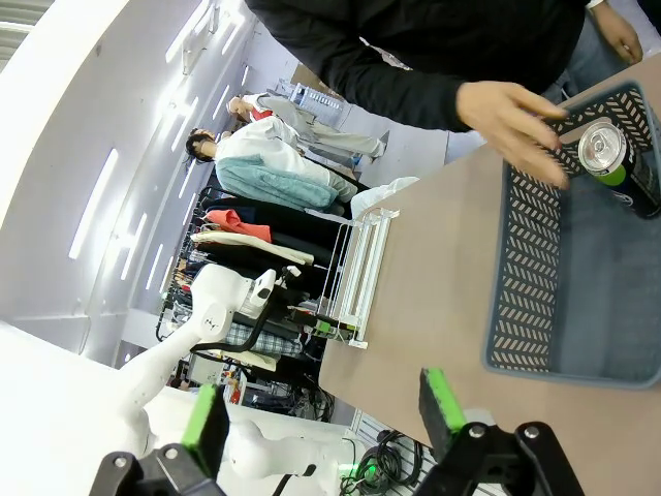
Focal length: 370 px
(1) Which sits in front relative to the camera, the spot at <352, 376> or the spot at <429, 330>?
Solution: spot at <429, 330>
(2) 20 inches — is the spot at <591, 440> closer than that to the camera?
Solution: yes
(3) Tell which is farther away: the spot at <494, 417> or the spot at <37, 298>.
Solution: spot at <37, 298>
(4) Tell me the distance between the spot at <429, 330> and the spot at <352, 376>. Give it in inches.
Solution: 12.7
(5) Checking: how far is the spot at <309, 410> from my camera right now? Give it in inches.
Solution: 126.2
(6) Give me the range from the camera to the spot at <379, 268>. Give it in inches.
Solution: 38.9
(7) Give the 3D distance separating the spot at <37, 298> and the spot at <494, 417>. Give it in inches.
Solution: 136.3
